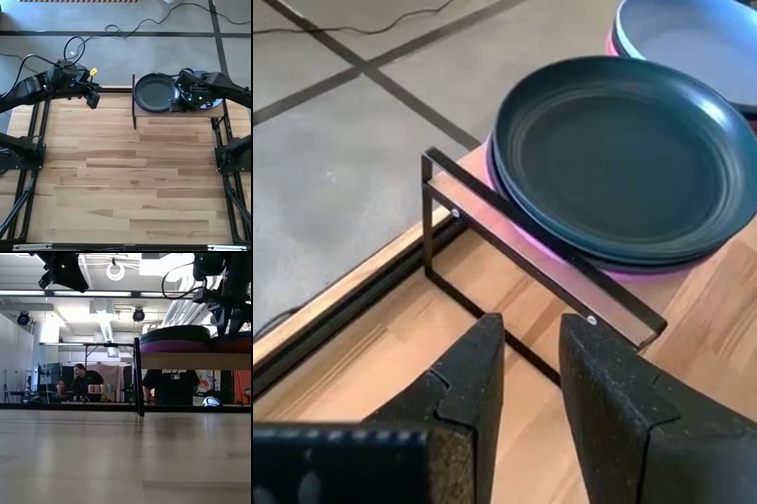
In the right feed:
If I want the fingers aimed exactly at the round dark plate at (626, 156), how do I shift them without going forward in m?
Right: 0.090 meters; up: 0.009 meters.
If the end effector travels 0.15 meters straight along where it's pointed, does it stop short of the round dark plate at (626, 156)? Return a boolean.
True
